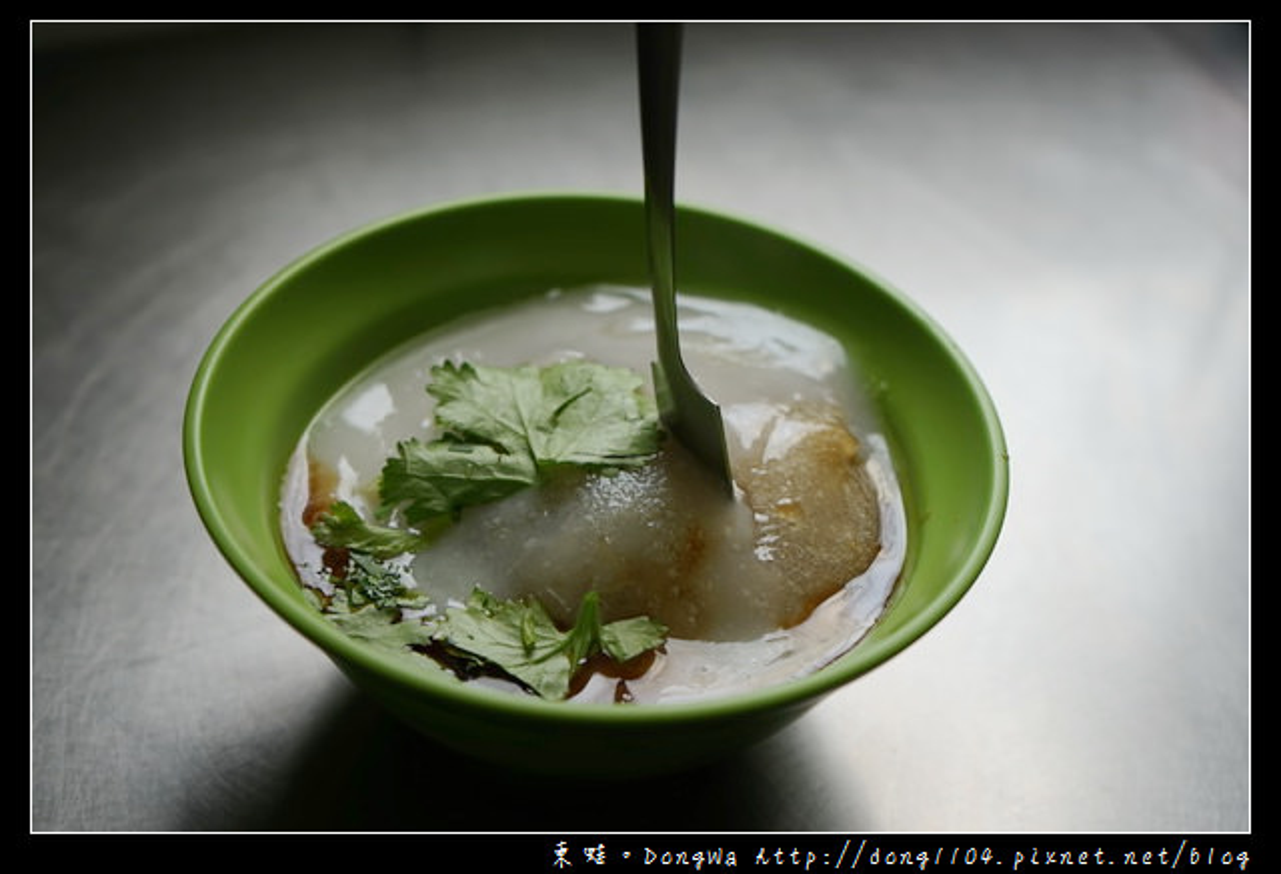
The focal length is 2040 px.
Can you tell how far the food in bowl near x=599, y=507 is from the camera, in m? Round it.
0.32 meters
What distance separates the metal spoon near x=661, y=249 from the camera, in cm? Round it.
32 centimeters
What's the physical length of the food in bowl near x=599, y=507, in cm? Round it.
10 centimeters
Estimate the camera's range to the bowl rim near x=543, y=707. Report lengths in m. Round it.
0.28 meters
